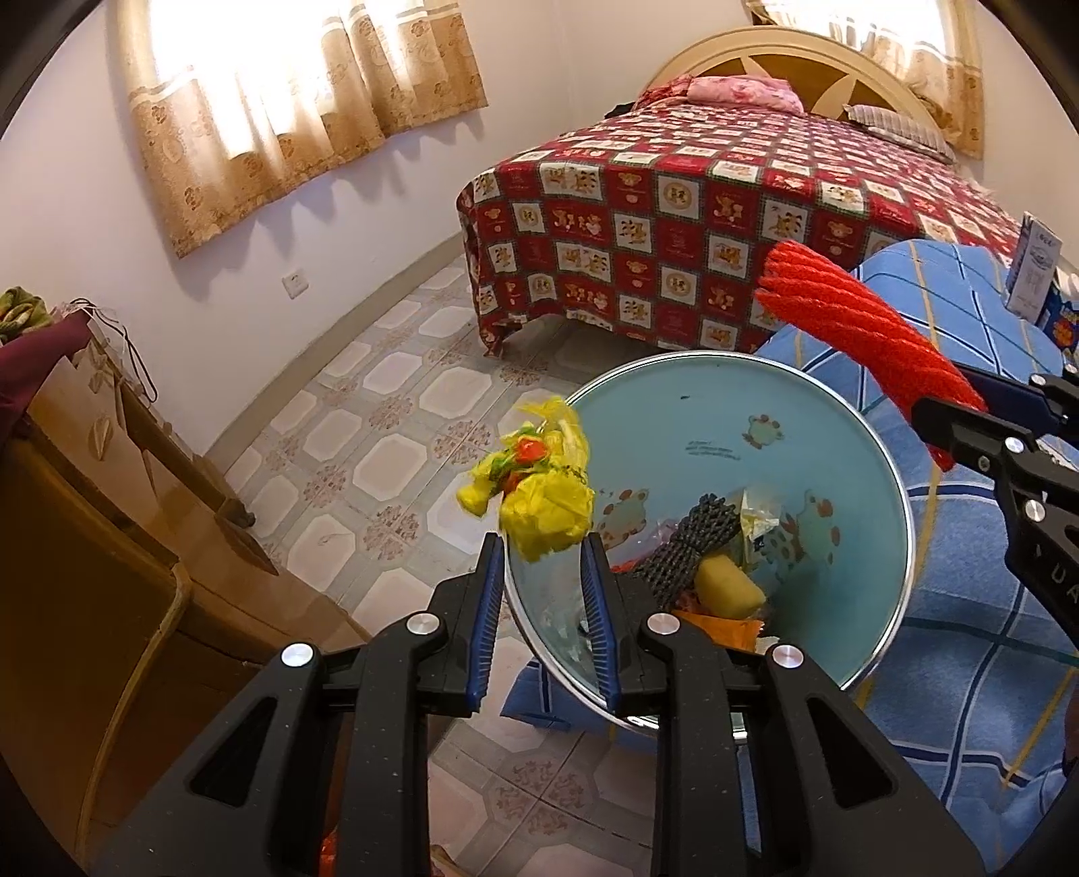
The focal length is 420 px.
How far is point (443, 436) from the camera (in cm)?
108.8
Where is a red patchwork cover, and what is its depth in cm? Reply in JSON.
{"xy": [674, 201], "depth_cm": 63.3}
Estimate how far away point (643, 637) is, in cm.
7.2
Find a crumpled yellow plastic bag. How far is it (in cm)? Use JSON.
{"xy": [539, 499], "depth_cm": 10.5}
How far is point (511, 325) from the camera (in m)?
1.141
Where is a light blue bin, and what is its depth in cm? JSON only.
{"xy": [715, 405], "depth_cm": 27.0}
